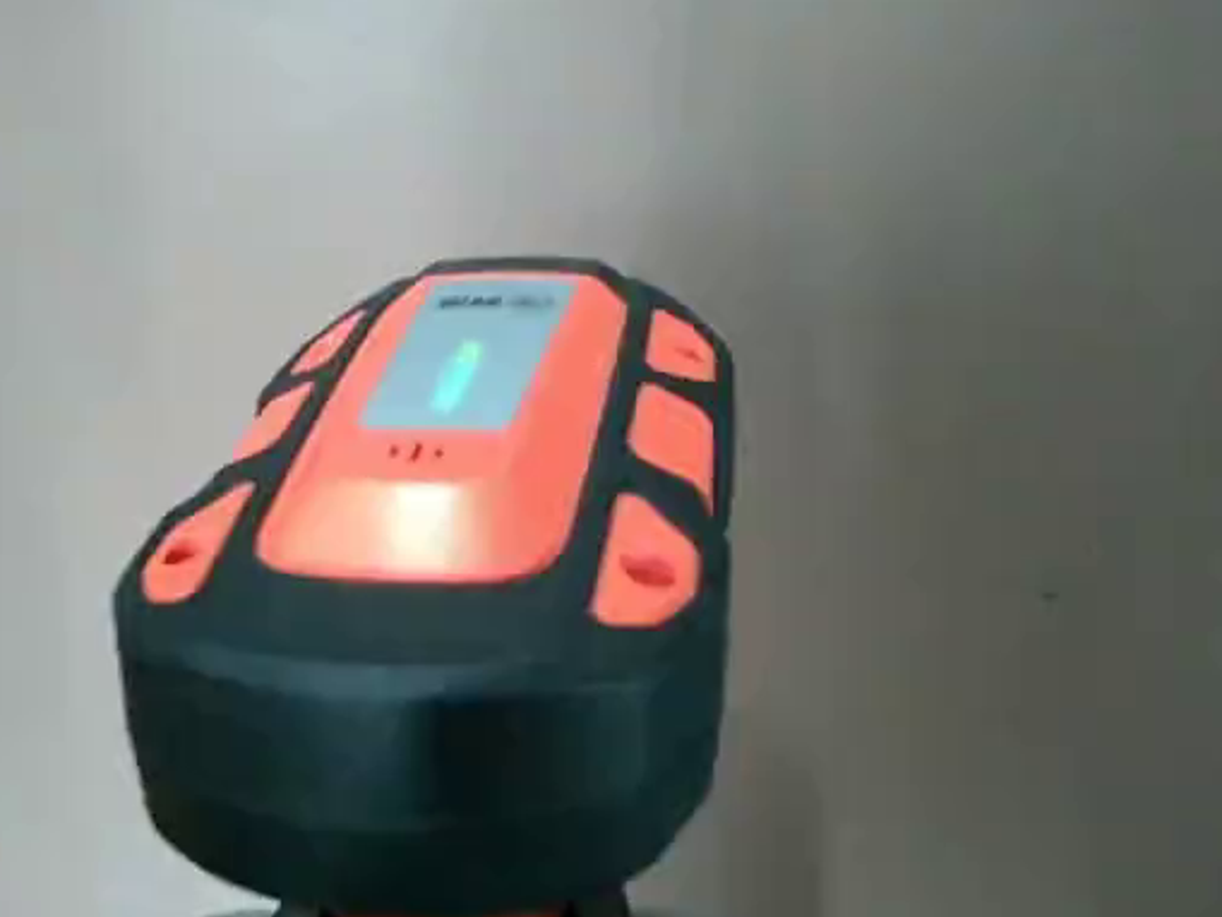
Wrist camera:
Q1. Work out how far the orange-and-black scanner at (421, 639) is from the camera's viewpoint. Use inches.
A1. 3.1 inches

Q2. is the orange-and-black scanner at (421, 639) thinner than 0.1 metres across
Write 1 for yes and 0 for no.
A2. 1

